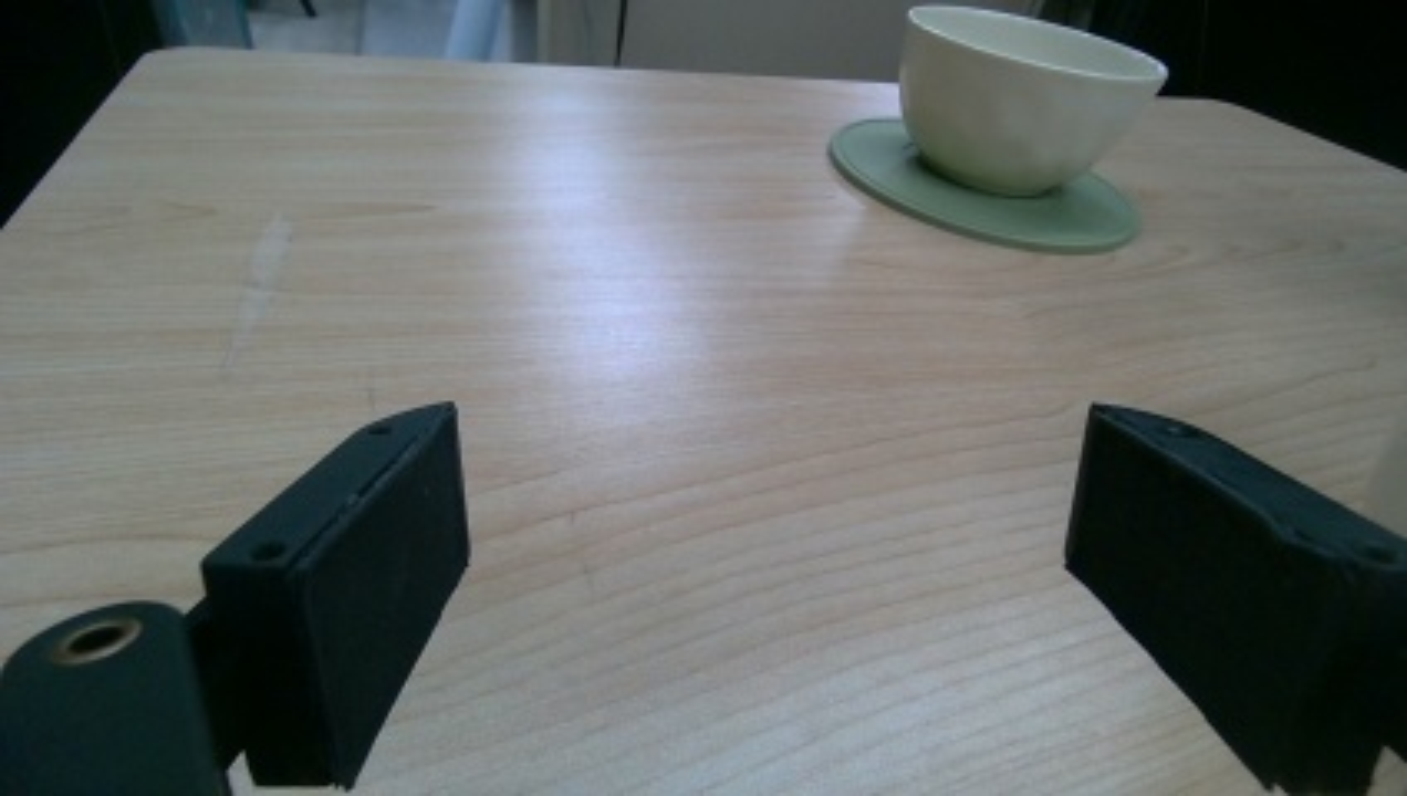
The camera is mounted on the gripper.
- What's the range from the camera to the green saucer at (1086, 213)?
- Around 0.354 meters
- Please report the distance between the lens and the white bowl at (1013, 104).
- Around 0.307 meters
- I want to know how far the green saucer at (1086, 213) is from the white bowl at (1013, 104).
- Around 0.081 meters
